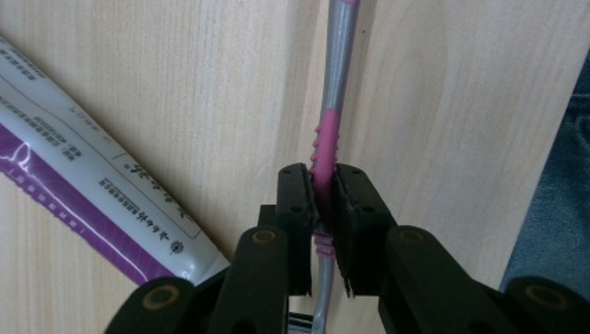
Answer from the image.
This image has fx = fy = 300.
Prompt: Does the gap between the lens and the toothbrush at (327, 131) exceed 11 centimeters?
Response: no

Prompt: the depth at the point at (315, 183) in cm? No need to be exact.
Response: The depth of the point at (315, 183) is 9 centimeters.

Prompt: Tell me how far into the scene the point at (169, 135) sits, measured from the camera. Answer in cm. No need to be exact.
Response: Measured from the camera, the point at (169, 135) is 13 centimeters away.

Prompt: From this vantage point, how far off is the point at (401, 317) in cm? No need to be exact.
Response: From the lens, the point at (401, 317) is about 6 centimeters away.

